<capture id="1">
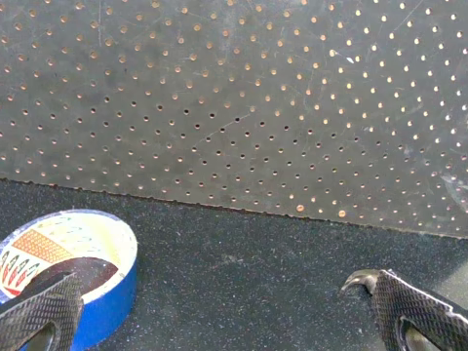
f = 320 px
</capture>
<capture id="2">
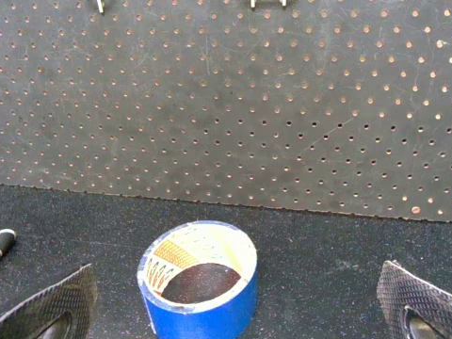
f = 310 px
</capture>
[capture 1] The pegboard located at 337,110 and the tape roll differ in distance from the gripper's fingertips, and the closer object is the tape roll.
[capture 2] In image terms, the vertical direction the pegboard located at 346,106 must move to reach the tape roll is down.
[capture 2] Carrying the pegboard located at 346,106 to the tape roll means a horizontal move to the left in the frame.
